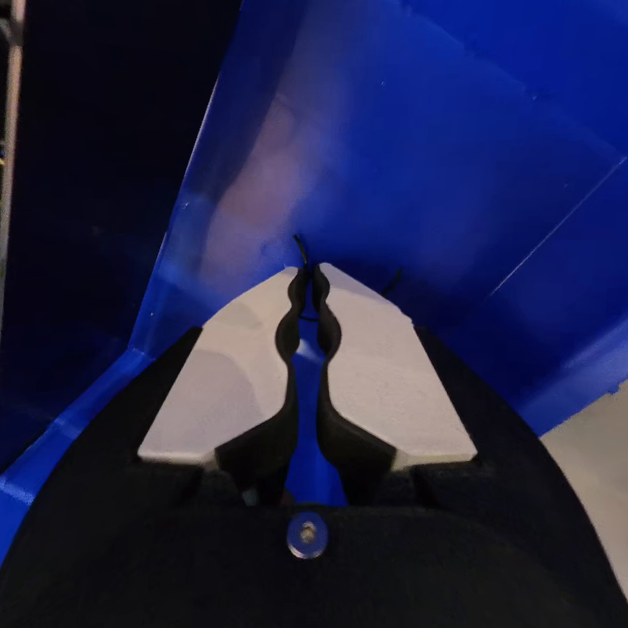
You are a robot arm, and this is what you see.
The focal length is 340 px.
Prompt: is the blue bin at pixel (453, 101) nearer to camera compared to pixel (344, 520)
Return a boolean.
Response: false

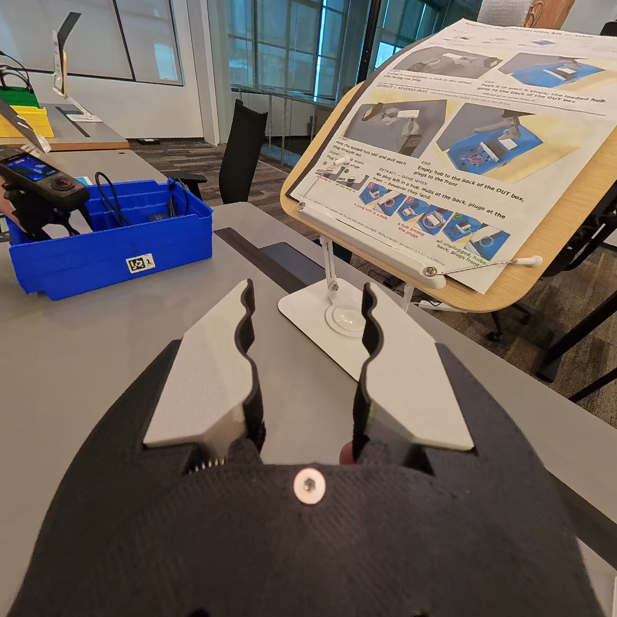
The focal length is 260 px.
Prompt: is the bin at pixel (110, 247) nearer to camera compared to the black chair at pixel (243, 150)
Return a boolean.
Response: true

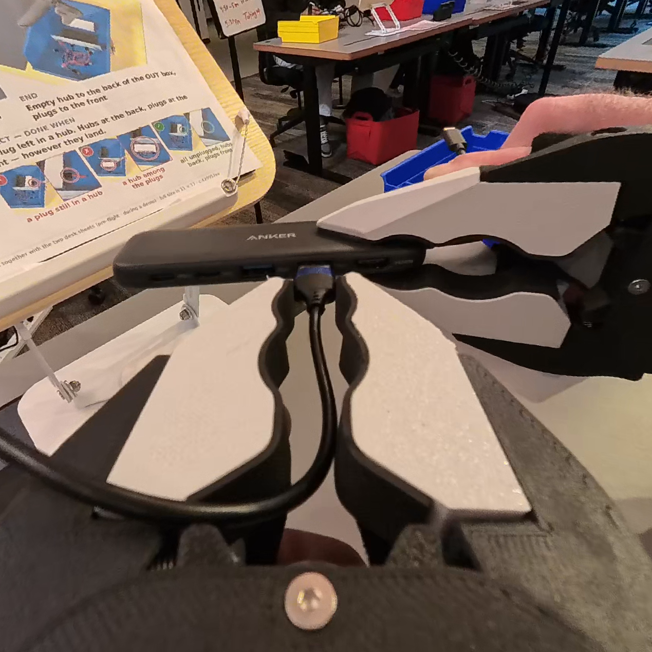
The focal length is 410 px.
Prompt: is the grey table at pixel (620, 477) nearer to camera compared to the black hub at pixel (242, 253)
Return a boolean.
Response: false

